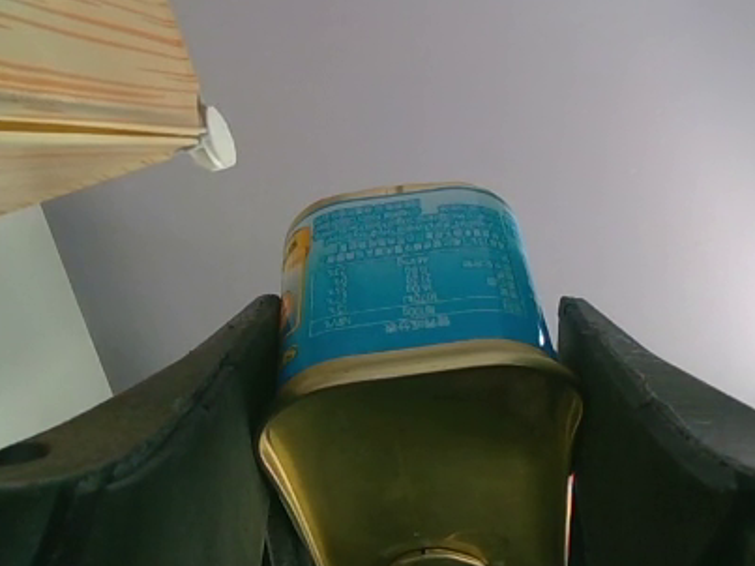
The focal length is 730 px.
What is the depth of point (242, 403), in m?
0.103
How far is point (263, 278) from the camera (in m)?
0.831
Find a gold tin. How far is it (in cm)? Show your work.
Pixel: (414, 443)
Endpoints: (272, 410), (579, 410)
Span in the image = 579 - 272 = 307 px
Physical span ≈ 5.0 cm
Distance = focal length × physical span / span in the image = 730 × 5.0 / 307 = 11.9 cm
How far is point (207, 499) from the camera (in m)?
0.088
